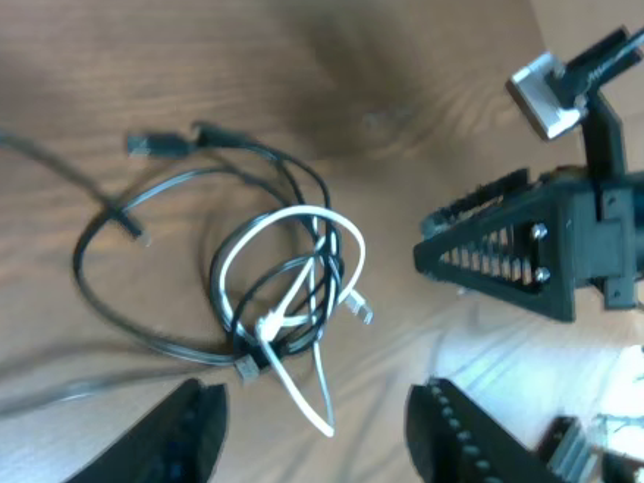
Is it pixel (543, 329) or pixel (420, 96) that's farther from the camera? Pixel (543, 329)
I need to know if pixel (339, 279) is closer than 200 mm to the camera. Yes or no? No
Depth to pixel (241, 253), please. 346 mm
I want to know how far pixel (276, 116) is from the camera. 390 mm
